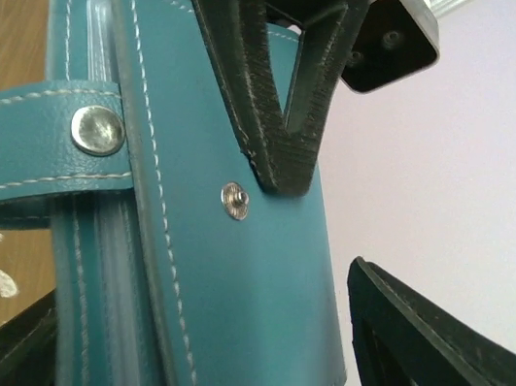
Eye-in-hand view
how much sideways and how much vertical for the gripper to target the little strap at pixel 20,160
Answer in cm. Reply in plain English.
Translate 3.4 centimeters left and 4.4 centimeters up.

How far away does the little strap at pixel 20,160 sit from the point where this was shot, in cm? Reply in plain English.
Its depth is about 6.0 centimeters.

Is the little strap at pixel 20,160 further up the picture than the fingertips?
Yes.

